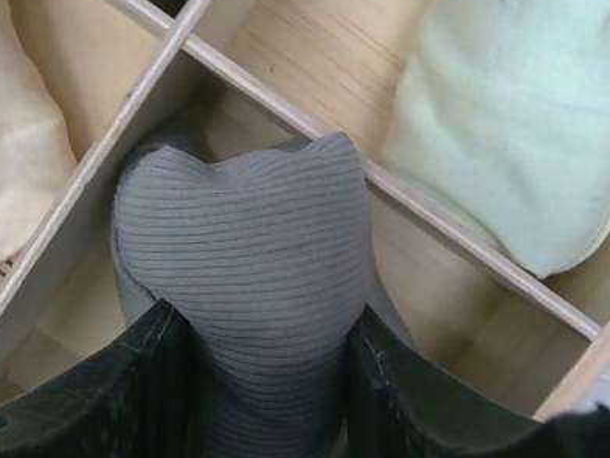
Relative to the end effector, the plain pale rolled garment at <551, 56> falls on the right.
To be level with the plain pale rolled garment at <551, 56>, the gripper must still advance 25 millimetres.
The off-center distance of the grey ribbed underwear at <242, 227> from the gripper centerline is 4 millimetres to the left.
